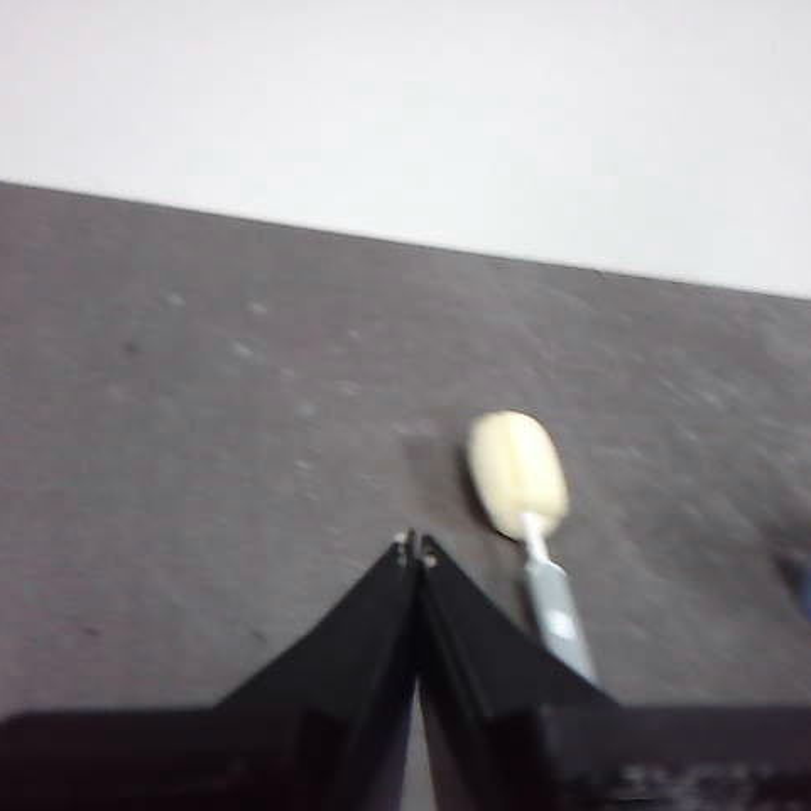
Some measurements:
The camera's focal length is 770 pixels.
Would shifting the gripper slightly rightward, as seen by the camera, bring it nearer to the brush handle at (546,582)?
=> yes
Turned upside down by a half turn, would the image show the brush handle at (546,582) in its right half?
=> no
